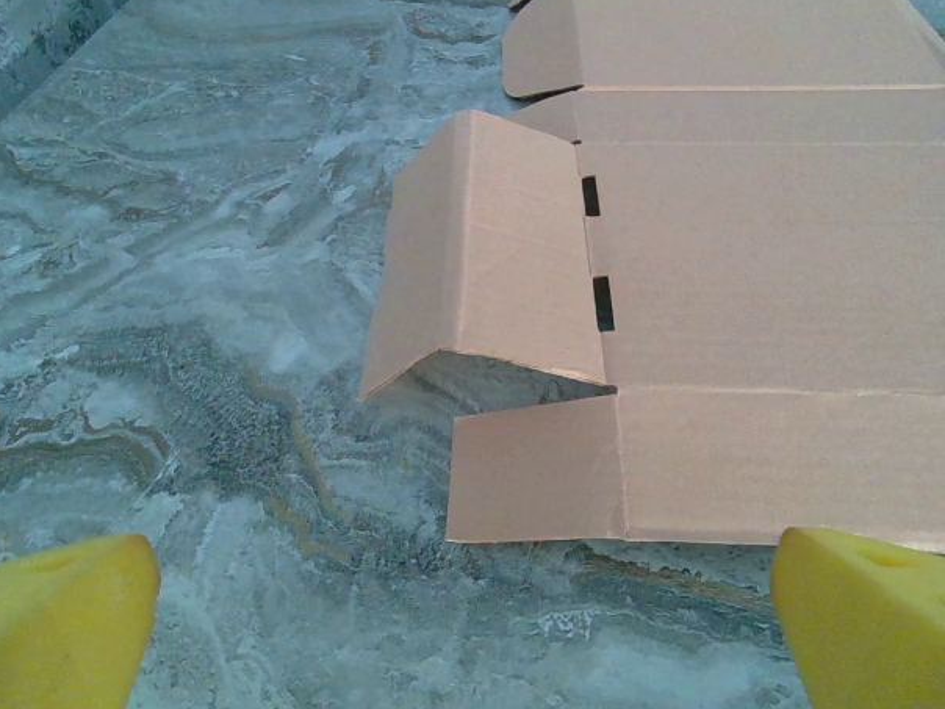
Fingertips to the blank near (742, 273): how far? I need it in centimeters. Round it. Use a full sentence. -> Right now, the blank near (742, 273) is 13 centimeters from the gripper tips.
